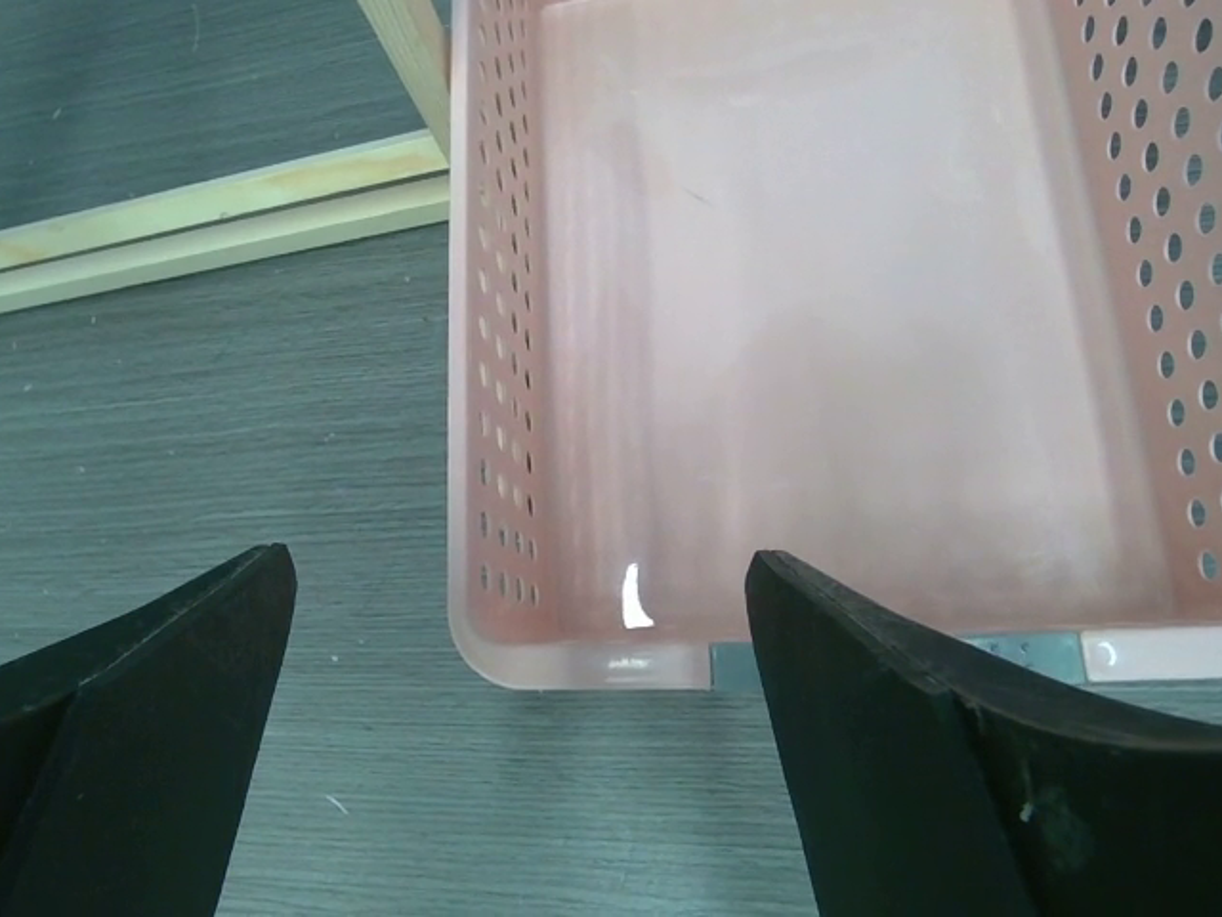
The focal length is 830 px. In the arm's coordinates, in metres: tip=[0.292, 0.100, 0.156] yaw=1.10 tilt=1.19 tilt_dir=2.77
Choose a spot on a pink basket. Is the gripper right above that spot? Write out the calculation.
Pink basket: at (902, 297)
Spot straight below the gripper: (627, 644)
Offset right in the picture ≈ 0.102 m
Offset up in the picture ≈ 0.116 m
Picture right, in the arm's axes = (cos(yaw), sin(yaw)) = (cos(1.10), sin(1.10)) = (0.454, 0.891)
Picture up, in the arm's axes = (-sin(yaw), cos(yaw)) = (-0.891, 0.454)
Move = offset right × picture right + offset up × picture up = 0.102 × (0.454, 0.891) + 0.116 × (-0.891, 0.454) = (-0.057, 0.144) m
Goal = tip + move = (0.292, 0.100) + (-0.057, 0.144) = (0.235, 0.244) m
Distance to move = √((-0.057)² + 0.144²) = 0.155 m
Lined up (within 0.02 m)? 0.155 ≥ 0.02, so no
